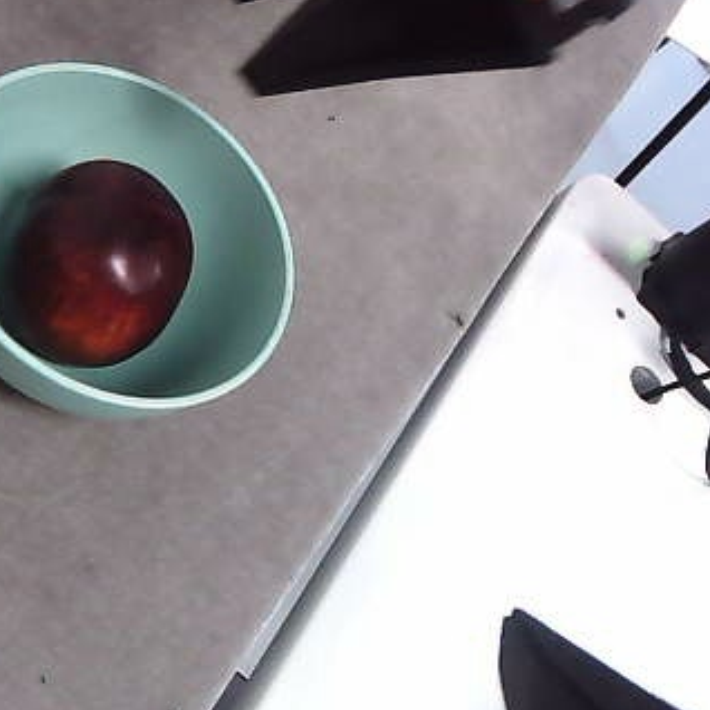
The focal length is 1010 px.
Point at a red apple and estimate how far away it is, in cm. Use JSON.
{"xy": [108, 242], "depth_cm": 30.8}
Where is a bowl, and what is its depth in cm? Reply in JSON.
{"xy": [52, 117], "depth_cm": 34.1}
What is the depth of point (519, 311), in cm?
46.8
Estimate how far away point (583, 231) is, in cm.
51.2
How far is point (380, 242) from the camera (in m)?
0.444
